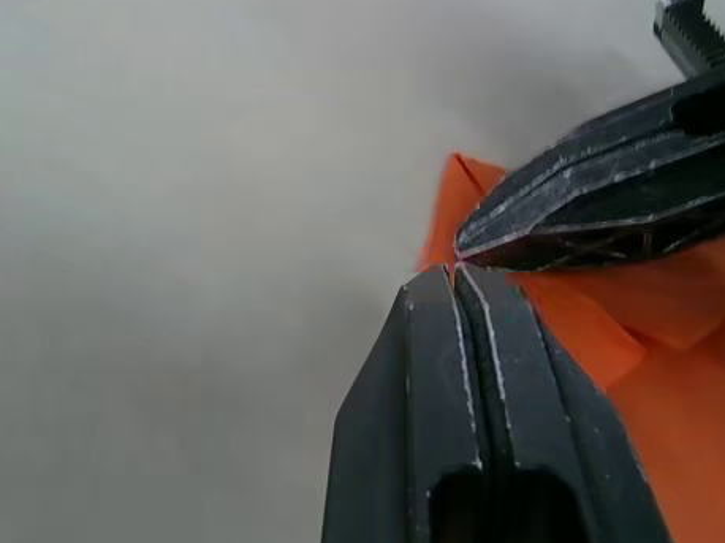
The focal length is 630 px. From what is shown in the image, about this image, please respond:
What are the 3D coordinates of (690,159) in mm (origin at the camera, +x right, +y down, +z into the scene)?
(62, -21, 113)

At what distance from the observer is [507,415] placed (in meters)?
0.063

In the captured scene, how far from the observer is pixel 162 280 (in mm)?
138

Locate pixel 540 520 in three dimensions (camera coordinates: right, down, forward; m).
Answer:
(0.017, 0.024, 0.060)

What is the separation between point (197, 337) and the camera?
132mm

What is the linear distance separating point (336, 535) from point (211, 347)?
0.080 m

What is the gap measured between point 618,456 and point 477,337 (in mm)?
20

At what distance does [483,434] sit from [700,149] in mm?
82

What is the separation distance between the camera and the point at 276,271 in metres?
0.144

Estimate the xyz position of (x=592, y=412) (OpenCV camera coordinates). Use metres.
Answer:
(0.025, 0.015, 0.065)

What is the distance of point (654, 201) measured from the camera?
0.113m

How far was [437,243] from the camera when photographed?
148 millimetres

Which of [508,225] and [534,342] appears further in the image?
[508,225]

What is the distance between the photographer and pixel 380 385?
69mm

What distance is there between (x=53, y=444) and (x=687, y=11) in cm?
17.5

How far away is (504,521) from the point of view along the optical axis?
62mm

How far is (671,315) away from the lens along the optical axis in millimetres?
140

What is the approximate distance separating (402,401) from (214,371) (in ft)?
0.234

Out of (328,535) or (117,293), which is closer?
(328,535)
